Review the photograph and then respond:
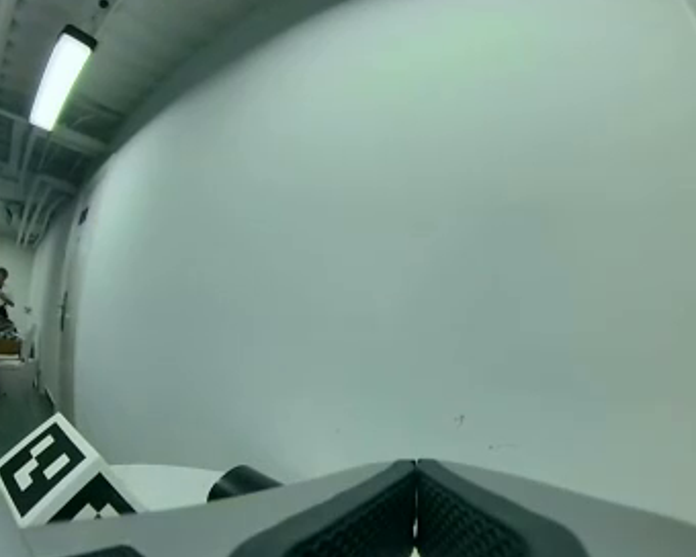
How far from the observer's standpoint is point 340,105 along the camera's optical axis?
2.486 feet

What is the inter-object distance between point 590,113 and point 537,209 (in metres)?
0.221

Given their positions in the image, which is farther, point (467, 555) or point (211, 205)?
point (211, 205)

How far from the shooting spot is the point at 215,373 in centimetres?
81.3

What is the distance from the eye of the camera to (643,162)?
0.349 m

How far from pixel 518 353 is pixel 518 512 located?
1.368 ft

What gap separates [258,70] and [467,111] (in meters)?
0.888

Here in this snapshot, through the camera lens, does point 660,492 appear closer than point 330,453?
Yes

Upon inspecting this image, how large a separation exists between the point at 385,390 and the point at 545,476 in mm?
301

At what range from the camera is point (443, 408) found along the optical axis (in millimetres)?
462

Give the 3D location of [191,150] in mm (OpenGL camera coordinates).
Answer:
(-647, 517, -1205)

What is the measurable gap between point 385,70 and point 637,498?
3.297ft

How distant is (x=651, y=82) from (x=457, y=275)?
53.3cm

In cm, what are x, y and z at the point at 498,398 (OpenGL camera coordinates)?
(22.7, -18.5, -41.6)

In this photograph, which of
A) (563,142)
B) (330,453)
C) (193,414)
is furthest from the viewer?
(193,414)

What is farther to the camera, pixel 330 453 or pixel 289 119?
pixel 289 119

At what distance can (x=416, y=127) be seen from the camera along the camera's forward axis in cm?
61.2

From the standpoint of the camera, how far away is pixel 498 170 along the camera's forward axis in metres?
0.492

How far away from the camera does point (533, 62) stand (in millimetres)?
494

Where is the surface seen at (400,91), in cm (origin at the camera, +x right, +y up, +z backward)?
(10.6, 43.8, -66.1)

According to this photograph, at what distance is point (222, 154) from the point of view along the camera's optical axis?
3.403 feet

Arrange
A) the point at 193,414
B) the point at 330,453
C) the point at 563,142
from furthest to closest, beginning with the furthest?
the point at 193,414
the point at 330,453
the point at 563,142

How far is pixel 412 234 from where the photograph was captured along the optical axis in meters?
0.562
